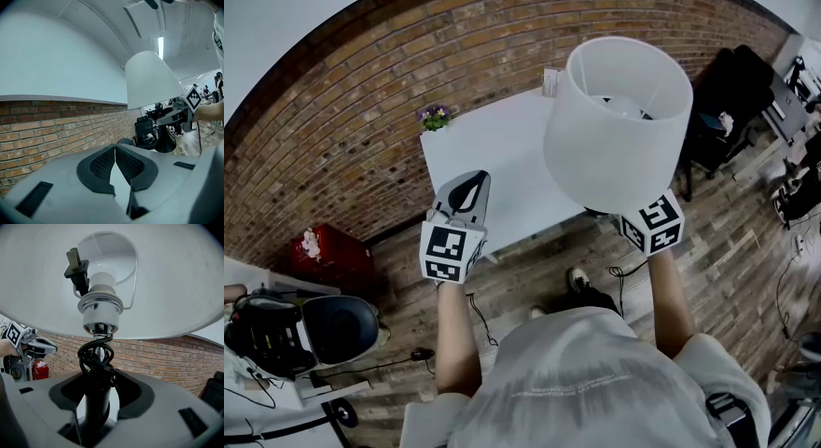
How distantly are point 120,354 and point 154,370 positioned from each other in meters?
0.417

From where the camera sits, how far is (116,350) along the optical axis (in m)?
0.718

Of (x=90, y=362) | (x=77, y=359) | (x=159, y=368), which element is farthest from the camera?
(x=77, y=359)

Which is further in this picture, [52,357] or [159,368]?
[52,357]

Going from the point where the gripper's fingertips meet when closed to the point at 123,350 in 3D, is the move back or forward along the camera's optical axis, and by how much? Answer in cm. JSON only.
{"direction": "forward", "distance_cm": 60.1}

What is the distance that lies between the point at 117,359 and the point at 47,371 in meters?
1.333

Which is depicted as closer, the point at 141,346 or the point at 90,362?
the point at 90,362

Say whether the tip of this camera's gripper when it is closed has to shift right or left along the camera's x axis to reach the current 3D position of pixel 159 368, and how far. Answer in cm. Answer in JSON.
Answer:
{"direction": "right", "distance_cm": 54.7}

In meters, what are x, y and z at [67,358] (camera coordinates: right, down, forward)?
(-0.647, 0.329, 0.805)

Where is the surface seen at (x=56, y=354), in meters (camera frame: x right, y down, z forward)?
(-0.907, 0.315, 0.849)

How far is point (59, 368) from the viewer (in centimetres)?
80.2

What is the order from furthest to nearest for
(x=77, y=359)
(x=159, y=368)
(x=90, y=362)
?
(x=77, y=359), (x=159, y=368), (x=90, y=362)

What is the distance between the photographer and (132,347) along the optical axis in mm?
695

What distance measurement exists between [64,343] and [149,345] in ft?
3.738

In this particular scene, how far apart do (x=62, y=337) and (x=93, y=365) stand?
1.106 meters

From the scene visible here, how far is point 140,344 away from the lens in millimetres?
687

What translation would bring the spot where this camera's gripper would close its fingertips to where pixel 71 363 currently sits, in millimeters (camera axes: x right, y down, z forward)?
(-544, 338, 677)

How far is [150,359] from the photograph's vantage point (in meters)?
0.643

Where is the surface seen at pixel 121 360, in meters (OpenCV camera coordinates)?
(0.100, 0.261, 0.693)

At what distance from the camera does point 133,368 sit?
0.657 metres

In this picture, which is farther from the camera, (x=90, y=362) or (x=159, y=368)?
(x=159, y=368)

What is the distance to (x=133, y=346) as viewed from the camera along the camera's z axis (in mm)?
697

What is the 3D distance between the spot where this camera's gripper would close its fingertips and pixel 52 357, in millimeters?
1298

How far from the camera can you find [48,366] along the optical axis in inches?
33.44

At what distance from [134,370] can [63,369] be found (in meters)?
0.994

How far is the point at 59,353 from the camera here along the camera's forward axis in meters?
0.842

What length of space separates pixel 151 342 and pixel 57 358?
133.4cm
